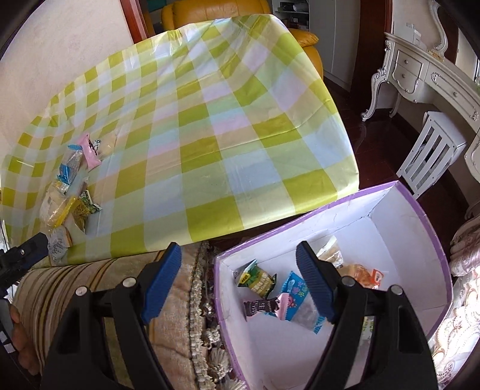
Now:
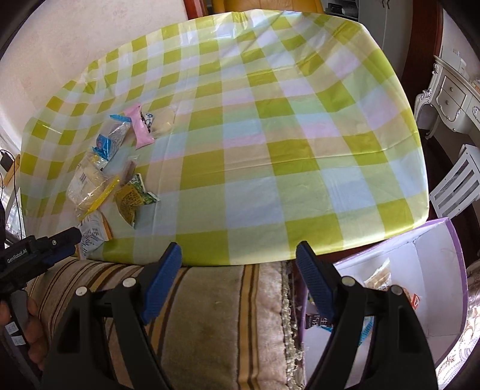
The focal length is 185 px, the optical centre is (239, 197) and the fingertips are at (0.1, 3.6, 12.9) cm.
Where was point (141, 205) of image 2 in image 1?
[89, 215]
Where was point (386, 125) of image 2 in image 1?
[296, 102]
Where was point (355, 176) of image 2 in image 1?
[259, 158]
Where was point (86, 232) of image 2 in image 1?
[54, 242]
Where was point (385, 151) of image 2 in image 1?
[299, 128]
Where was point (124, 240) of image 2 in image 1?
[80, 245]
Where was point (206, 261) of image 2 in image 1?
[129, 250]
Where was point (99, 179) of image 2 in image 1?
[61, 199]
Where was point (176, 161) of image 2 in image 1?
[114, 176]
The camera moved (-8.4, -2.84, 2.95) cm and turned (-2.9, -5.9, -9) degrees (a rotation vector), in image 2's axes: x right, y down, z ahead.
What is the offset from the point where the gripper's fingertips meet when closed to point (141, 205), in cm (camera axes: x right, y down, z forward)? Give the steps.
Same point in image 1: (89, 215)
Lens distortion: too large to triangulate
Depth: about 21.2 cm
Right of the camera: about -12.4 cm
Down from the camera: about 1.0 cm
From the fingertips = (right, down, depth) - fingertips = (-12.4, 1.0, 21.2) - (0.1, 3.6, 12.9) = (-12.5, -2.6, 8.3) cm
Is that point where the fingertips would close? no
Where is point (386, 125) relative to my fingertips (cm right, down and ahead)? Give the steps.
Same point in image 1: (296, 102)
Lens distortion: too large to triangulate
Depth: about 19.1 cm
Right of the camera: about 21.5 cm
Down from the camera: about -10.6 cm
From the fingertips = (right, down, depth) - fingertips = (21.5, -10.6, 19.1) - (0.1, 3.6, 12.9) = (21.4, -14.2, 6.2) cm
Is that point where the fingertips would close? no
